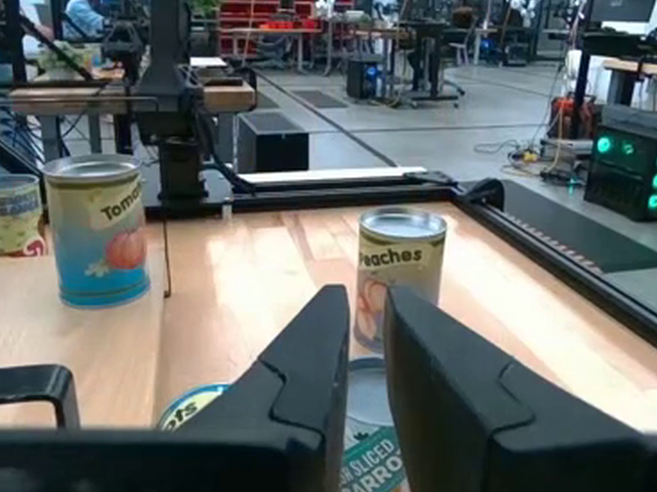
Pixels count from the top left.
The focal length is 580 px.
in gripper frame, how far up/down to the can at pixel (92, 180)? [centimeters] Go 6.0 cm down.
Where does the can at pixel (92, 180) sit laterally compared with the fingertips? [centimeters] Probably 16.5 cm to the left.
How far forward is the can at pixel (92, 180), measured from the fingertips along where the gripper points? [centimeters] The can at pixel (92, 180): 28.6 cm.
